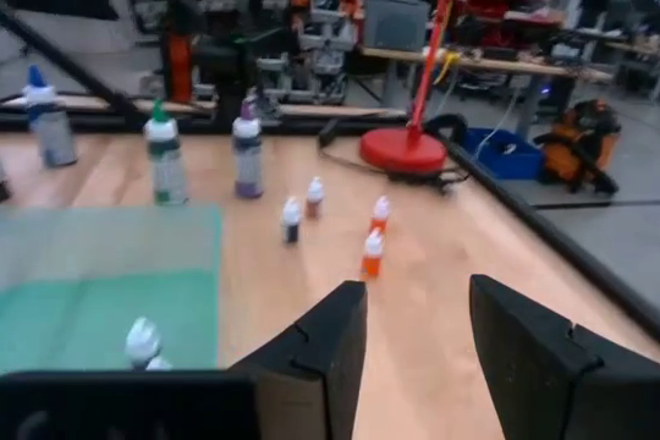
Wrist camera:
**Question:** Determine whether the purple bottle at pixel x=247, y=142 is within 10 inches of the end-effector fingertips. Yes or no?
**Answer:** No.

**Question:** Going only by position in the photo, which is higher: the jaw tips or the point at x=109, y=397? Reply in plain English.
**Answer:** The jaw tips are higher in the photo.

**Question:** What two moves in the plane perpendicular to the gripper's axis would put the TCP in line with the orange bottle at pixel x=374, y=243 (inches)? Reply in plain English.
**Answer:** It's 0.7 inches to the left and 3.9 inches down.

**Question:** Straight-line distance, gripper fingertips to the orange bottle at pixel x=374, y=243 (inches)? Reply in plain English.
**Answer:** 10.8 inches, roughly.

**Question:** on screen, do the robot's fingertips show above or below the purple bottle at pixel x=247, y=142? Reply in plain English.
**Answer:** The robot's fingertips appear below the purple bottle at pixel x=247, y=142 in the 2D image.

